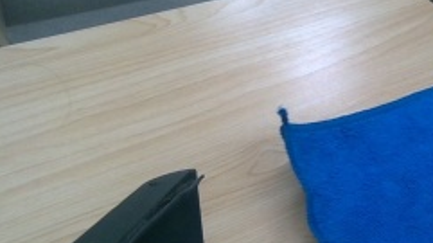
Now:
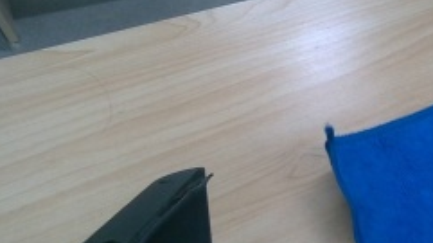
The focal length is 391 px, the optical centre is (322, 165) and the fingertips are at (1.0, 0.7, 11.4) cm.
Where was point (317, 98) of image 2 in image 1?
[283, 94]
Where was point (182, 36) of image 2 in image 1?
[150, 34]
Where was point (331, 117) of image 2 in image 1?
[296, 113]
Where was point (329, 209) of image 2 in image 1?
[287, 206]
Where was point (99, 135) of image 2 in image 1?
[55, 132]
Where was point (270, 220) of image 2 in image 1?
[225, 217]
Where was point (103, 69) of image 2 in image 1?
[66, 66]
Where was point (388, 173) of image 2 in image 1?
[350, 164]
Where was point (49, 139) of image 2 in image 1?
[2, 136]
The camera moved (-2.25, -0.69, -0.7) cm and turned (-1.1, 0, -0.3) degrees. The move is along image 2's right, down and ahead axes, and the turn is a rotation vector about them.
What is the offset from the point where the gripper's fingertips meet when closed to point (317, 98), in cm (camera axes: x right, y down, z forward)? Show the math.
Match in image 1: (283, 94)
Lens distortion: small
With the camera's turn undone = (283, 94) rotated by (1.1, 0, 0.3) degrees = (283, 86)
Disparity in x = 283 − 317 = -34 px
Pixels from centre = 283 − 322 = -39 px
Depth = (focal length × move right − pixels from centre × move ahead) ÷ disparity = (391 × (-2.25) − (-39) × (-0.7)) ÷ (-34) = (-879.75 − 27.3) ÷ (-34) = -907.05 ÷ (-34) = 26.7 cm
Right of the camera = (x − centre x) × depth ÷ focal length = (317 − 322) × 26.7 ÷ 391 = -0.3 cm
Down from the camera = (y − centre y) × depth ÷ focal length = (98 − 165) × 26.7 ÷ 391 = -4.6 cm
Offset = (right, down, depth) − fingertips = (-0.3, -4.6, 26.7) − (1.0, 0.7, 11.4) = (-1.3, -5.3, 15.3) cm
Between the fingers? no
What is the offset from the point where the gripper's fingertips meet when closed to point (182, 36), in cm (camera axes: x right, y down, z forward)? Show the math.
Match in image 1: (150, 34)
Lens distortion: small
With the camera's turn undone = (150, 34) rotated by (1.1, 0, 0.3) degrees = (150, 25)
Disparity in x = 150 − 182 = -32 px
Pixels from centre = 150 − 322 = -172 px
Depth = (focal length × move right − pixels from centre × move ahead) ÷ disparity = (391 × (-2.25) − (-172) × (-0.7)) ÷ (-32) = (-879.75 − 120.4) ÷ (-32) = -1000.15 ÷ (-32) = 31.3 cm
Right of the camera = (x − centre x) × depth ÷ focal length = (182 − 322) × 31.3 ÷ 391 = -11.2 cm
Down from the camera = (y − centre y) × depth ÷ focal length = (36 − 165) × 31.3 ÷ 391 = -10.3 cm
Offset = (right, down, depth) − fingertips = (-11.2, -10.3, 31.3) − (1.0, 0.7, 11.4) = (-12.2, -11.0, 19.9) cm
Between the fingers? no
